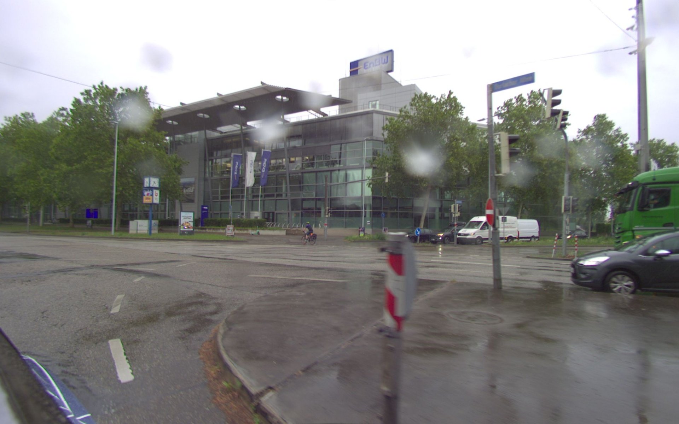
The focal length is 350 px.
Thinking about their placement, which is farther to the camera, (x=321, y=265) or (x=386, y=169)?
(x=386, y=169)

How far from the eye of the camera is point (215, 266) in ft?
36.0

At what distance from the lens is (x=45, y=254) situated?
1325cm

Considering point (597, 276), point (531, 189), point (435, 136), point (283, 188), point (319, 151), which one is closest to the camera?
point (597, 276)

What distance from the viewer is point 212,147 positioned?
67.7m

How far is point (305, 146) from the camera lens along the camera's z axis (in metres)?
54.1

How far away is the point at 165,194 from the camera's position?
4558cm

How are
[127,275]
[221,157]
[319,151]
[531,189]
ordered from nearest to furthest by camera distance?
[127,275] → [531,189] → [319,151] → [221,157]

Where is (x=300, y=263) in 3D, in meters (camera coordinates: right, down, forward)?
(-1.20, 1.84, 12.57)

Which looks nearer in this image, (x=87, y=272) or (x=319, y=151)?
(x=87, y=272)

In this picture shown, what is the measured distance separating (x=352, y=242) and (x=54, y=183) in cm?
3478

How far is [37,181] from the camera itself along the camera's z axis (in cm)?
4702

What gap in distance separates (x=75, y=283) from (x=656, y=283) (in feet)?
40.8

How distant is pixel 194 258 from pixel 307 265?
4.69 meters

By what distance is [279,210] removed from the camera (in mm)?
56633

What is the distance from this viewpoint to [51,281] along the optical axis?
308 inches

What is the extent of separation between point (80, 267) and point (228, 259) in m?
4.63

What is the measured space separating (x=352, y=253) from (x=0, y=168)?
207ft

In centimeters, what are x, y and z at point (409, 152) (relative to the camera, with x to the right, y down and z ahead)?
(782, -595, 3679)

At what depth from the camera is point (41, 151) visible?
4543cm

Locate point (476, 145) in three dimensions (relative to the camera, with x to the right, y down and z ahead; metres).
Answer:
(15.33, -6.88, 38.10)

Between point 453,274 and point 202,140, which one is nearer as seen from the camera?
point 453,274

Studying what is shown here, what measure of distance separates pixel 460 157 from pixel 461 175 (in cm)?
216
